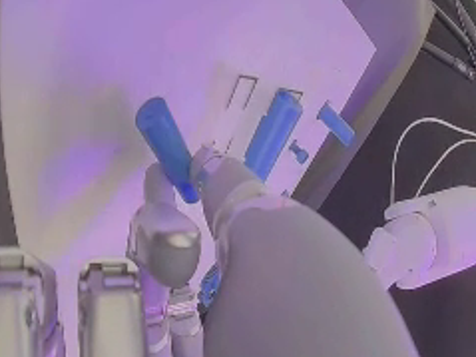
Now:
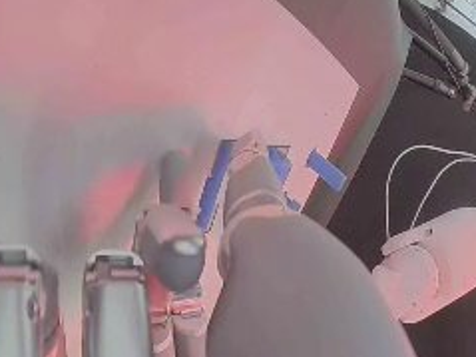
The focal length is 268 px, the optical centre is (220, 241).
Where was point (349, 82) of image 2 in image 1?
[367, 44]
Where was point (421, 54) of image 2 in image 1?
[443, 30]
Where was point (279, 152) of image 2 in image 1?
[292, 96]
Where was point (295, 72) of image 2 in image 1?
[316, 27]
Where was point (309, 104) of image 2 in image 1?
[327, 59]
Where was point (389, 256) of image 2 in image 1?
[390, 221]
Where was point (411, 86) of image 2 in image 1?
[429, 60]
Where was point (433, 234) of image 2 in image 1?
[435, 206]
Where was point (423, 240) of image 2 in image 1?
[425, 210]
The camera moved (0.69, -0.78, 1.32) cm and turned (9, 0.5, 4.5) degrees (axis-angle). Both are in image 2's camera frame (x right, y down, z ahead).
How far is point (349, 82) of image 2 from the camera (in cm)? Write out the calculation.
Same point in image 1: (367, 44)
Lens distortion: too large to triangulate
Estimated depth ≈ 26.9 cm
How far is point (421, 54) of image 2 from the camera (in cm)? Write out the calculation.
Same point in image 1: (443, 30)
Lens distortion: too large to triangulate
Estimated depth ≈ 56.2 cm
